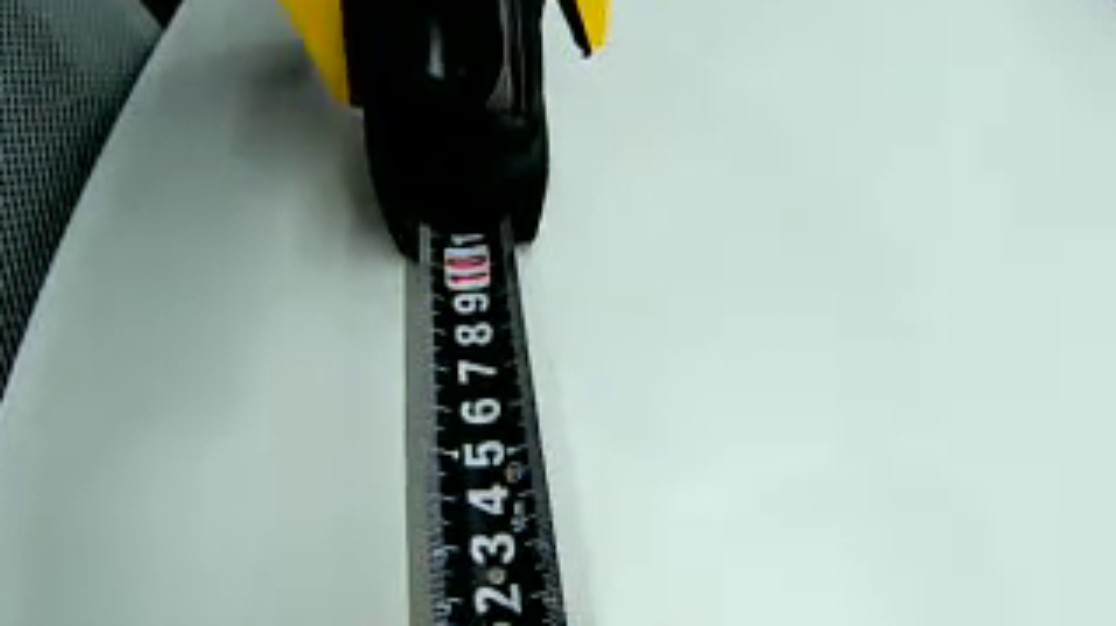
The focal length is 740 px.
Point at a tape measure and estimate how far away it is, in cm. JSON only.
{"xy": [488, 522], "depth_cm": 13.1}
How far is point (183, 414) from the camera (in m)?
0.16
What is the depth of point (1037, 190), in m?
0.20
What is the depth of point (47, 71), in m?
0.25
